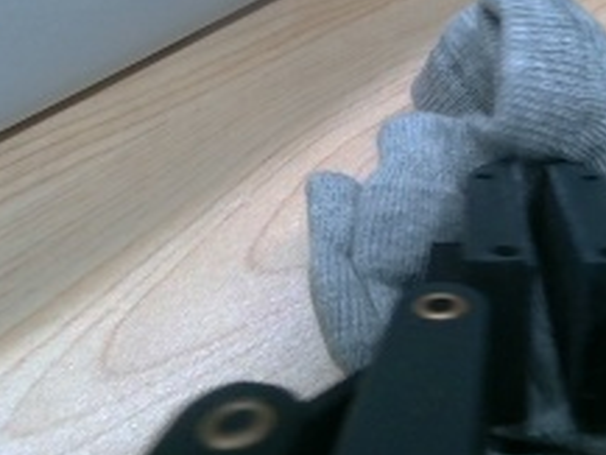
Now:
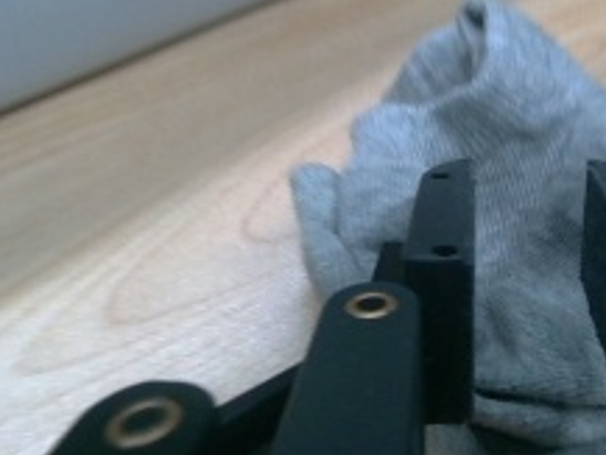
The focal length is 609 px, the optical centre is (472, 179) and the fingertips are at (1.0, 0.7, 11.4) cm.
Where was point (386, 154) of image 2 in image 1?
[416, 172]
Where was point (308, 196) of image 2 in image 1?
[324, 211]
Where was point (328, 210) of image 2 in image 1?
[343, 230]
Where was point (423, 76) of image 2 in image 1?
[452, 70]
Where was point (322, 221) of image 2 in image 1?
[335, 243]
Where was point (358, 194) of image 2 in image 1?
[380, 216]
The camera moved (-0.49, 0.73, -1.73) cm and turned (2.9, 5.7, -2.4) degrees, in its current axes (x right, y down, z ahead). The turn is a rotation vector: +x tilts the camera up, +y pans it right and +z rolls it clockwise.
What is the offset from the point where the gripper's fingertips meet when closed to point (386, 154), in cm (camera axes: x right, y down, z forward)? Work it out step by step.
Match in image 1: (416, 172)
Lens distortion: small
Corrected for the turn = (416, 172) rotated by (-2.9, -5.7, 2.4) degrees = (354, 199)
Disparity in y = 199 - 154 = 45 px
Pixels from centre = 199 - 179 = 20 px
Depth = (focal length × move down - pixels from centre × move ahead) / disparity = (609 × 0.73 - 20 × (-1.73)) / 45 = (444.57 - (-34.6)) / 45 = 479.17 / 45 = 10.6 cm
Right of the camera = (x - centre x) × depth / focal length = (386 - 472) × 10.6 / 609 = -1.5 cm
Down from the camera = (y - centre y) × depth / focal length = (154 - 179) × 10.6 / 609 = -0.4 cm
From the fingertips = (right, down, depth) - fingertips = (-1.5, -0.4, 10.6) - (1.0, 0.7, 11.4) = (-2.5, -1.1, -0.8) cm
Would closing now pinch that exact spot? maybe
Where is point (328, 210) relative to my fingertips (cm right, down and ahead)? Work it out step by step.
Match in image 1: (343, 230)
Lens distortion: small
Corrected for the turn = (343, 230) rotated by (-2.9, -5.7, 2.4) degrees = (274, 256)
Disparity in x = 274 - 328 = -54 px
Pixels from centre = 274 - 472 = -198 px
Depth = (focal length × move right - pixels from centre × move ahead) / disparity = (609 × (-0.49) - (-198) × (-1.73)) / (-54) = (-298.41 - 342.54) / (-54) = -640.95 / (-54) = 11.9 cm
Right of the camera = (x - centre x) × depth / focal length = (328 - 472) × 11.9 / 609 = -2.8 cm
Down from the camera = (y - centre y) × depth / focal length = (210 - 179) × 11.9 / 609 = 0.6 cm
From the fingertips = (right, down, depth) - fingertips = (-2.8, 0.6, 11.9) - (1.0, 0.7, 11.4) = (-3.8, -0.1, 0.5) cm
Would closing now pinch that exact spot? maybe
